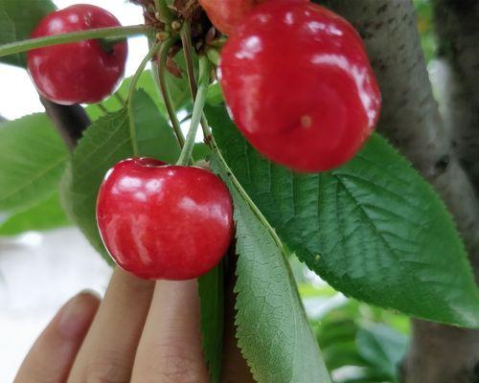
Q: What is the distance between the camera and the red cherry @ (164,218), in metres? Roughly is fine. Digits only.
A: 0.18
Q: Before the grasp: does the red cherry @ (164,218) fit within a 0.06 meters grip aperture?
A: yes
